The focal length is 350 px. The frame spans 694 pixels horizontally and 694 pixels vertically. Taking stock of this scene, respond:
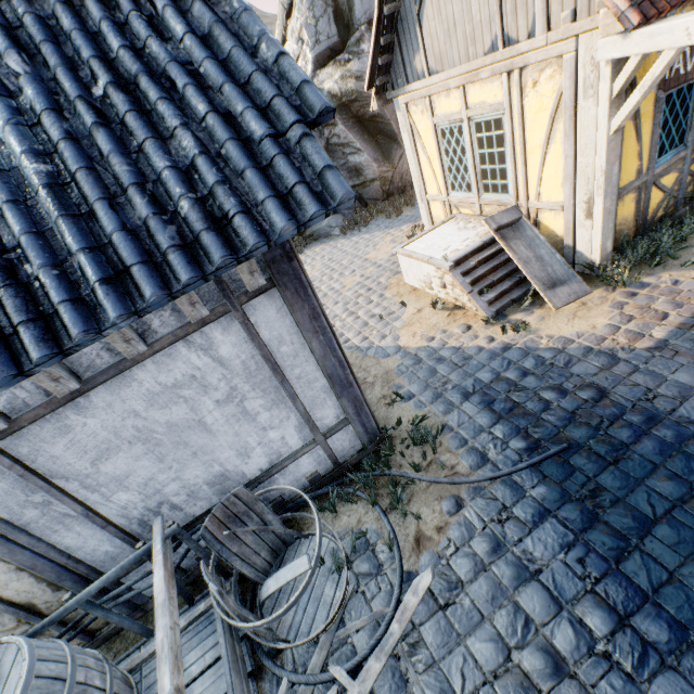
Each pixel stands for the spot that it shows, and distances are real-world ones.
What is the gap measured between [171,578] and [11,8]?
3.86 metres

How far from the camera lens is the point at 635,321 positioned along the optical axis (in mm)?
4336

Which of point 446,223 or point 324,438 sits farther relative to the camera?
point 446,223

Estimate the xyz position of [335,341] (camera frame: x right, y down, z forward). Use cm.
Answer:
(-11, -6, 340)

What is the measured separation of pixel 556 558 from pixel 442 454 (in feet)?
4.39

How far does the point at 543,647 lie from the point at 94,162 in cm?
416

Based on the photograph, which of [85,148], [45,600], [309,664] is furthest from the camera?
[45,600]

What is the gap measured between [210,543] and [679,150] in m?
7.79

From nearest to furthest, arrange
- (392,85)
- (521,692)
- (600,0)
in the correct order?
(521,692) < (600,0) < (392,85)

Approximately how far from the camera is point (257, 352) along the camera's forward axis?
10.2 feet

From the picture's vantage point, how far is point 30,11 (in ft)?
6.34

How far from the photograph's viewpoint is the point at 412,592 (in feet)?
9.66

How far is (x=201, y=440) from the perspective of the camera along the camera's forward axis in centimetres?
320

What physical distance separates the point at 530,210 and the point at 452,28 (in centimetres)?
292

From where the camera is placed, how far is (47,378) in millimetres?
2344

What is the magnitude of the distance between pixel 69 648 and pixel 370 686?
232cm

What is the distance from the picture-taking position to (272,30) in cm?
7900

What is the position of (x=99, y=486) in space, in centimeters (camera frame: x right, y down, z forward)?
(-211, 119, 295)

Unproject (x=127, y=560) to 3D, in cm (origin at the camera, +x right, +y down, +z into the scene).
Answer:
(-189, 183, 298)

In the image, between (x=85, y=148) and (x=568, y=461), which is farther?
(x=568, y=461)

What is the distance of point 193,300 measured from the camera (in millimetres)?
2574

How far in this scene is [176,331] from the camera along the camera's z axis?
269cm

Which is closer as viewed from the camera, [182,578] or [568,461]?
[568,461]
